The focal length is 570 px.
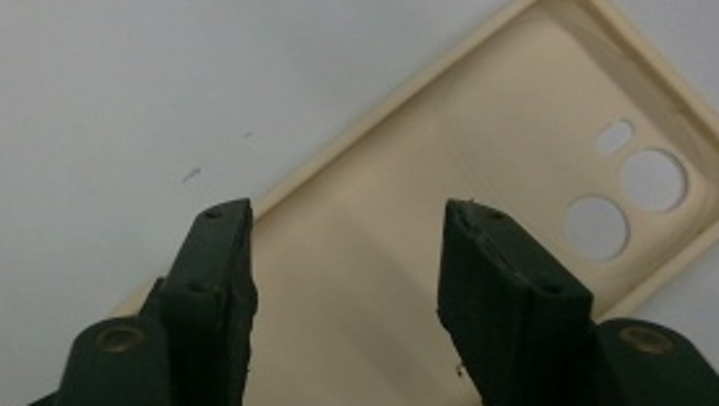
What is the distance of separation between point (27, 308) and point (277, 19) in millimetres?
108

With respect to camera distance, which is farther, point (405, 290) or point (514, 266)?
point (405, 290)

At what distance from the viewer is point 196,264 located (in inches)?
3.09

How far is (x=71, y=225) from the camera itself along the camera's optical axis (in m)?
0.150

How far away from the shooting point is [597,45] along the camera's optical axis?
16.6 cm

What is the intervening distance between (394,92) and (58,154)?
0.097 m

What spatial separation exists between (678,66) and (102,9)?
0.166 meters

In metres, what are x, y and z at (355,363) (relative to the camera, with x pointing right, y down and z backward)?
(-0.001, 0.042, -0.147)

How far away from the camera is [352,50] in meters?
0.163

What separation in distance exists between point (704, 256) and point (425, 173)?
0.076 meters

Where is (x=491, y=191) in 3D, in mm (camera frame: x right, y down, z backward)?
(35, -3, -157)

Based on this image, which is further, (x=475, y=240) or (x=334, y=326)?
(x=334, y=326)

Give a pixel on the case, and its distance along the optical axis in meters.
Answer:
(373, 290), 0.150 meters

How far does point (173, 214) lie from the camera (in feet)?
0.501

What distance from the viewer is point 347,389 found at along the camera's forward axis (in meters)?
0.145

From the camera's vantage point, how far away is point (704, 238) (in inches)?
6.17

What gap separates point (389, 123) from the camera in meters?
0.159
